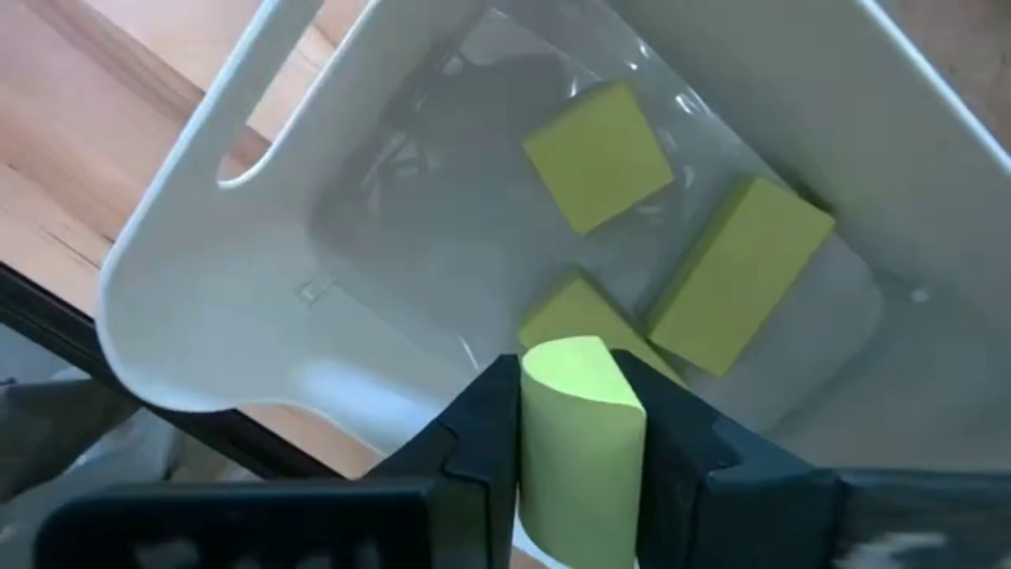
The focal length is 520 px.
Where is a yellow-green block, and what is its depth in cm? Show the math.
Location: (594, 152)
Opposite edges: (549, 187), (648, 126)
Span in the image = √((648 − 549)² + (187 − 126)²) = 116 px
Real span ≈ 3.2 cm
Depth = focal length × real span / span in the image = 520 × 3.2 / 116 = 14.3 cm
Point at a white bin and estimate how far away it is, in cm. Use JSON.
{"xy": [226, 339], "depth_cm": 12.9}
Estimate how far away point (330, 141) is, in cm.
15.0
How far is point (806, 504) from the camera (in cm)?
4.2
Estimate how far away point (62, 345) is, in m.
0.190
